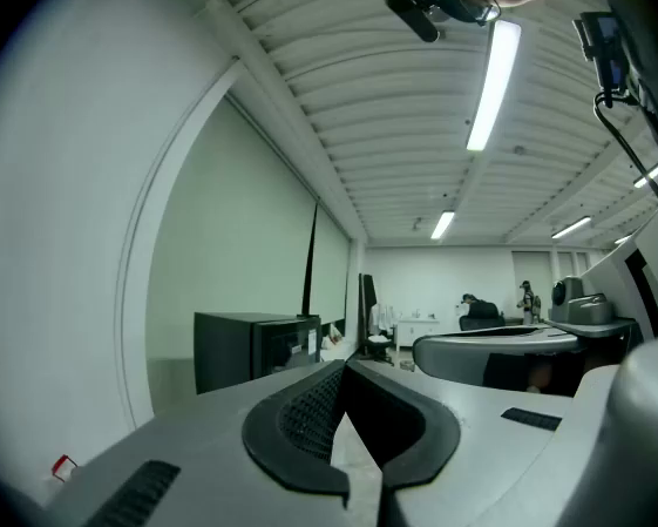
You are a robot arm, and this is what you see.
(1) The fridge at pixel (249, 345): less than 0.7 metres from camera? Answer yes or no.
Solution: yes
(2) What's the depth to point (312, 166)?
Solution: 2.03 metres
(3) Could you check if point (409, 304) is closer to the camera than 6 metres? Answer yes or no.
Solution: yes
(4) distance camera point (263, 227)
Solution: 1.57 metres
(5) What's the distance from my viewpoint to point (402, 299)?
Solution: 4.19 metres
